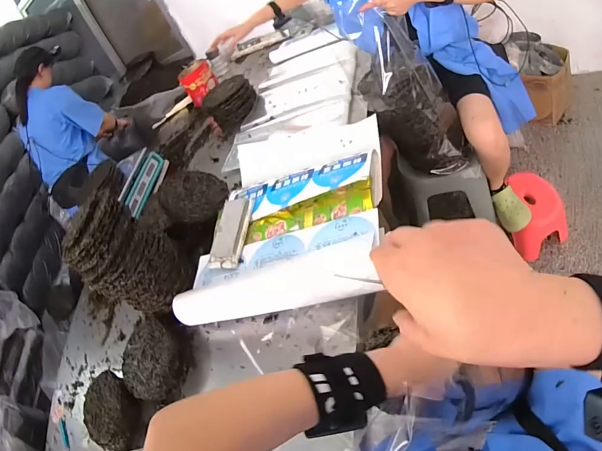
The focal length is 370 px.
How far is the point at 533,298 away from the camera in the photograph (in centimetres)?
15.8

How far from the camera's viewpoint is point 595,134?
135.8 cm

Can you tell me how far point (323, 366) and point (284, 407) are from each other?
5.4 centimetres

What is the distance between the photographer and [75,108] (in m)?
1.401

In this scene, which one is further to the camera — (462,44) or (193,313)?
(462,44)

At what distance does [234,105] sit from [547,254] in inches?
52.10

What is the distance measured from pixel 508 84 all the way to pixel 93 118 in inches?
66.85

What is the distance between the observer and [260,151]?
1.076 metres

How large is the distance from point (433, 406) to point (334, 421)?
1.008 ft

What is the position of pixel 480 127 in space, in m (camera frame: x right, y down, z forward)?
(0.466, -0.264, 0.881)

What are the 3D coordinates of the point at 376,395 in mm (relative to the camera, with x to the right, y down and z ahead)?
(62, 157, 314)

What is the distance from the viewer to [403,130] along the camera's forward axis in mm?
975

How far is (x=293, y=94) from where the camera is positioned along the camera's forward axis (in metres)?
1.284

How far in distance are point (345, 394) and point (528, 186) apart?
1.254 metres

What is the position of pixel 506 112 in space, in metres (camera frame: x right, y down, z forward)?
(0.669, -0.382, 1.061)

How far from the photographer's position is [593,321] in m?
0.143

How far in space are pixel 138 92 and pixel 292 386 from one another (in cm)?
200.2

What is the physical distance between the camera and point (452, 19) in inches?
36.08

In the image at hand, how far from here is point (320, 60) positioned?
1.337 metres
